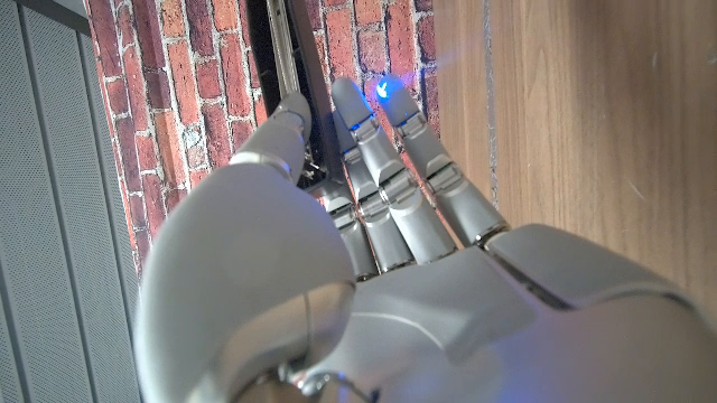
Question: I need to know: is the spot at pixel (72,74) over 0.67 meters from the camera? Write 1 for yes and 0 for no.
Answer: 1

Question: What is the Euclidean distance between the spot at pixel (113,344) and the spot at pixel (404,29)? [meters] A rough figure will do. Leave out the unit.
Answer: 1.71

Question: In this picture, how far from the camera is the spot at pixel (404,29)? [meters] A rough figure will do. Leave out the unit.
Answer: 0.56

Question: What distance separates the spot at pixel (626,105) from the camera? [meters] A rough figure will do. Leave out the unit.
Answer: 0.15

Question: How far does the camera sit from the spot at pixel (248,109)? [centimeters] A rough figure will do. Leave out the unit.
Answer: 61

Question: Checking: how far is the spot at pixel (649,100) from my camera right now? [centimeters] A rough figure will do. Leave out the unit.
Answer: 13

